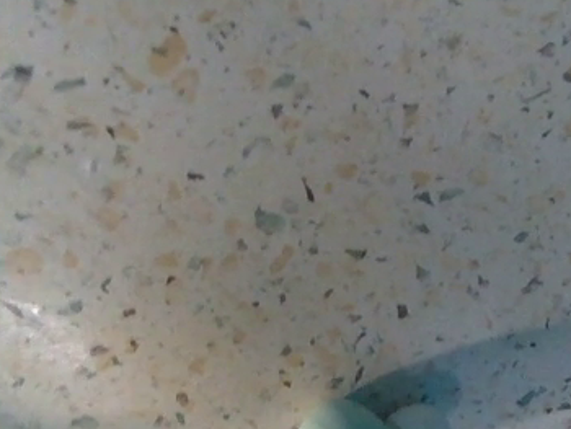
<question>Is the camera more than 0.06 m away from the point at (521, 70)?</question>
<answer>yes</answer>
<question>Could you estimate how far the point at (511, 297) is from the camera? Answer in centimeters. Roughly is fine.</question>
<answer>10</answer>
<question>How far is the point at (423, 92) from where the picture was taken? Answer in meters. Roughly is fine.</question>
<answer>0.09</answer>
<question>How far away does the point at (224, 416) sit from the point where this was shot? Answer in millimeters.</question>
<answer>105</answer>
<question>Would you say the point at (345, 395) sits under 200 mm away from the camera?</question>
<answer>yes</answer>
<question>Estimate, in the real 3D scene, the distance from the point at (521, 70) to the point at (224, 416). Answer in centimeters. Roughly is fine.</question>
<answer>7</answer>
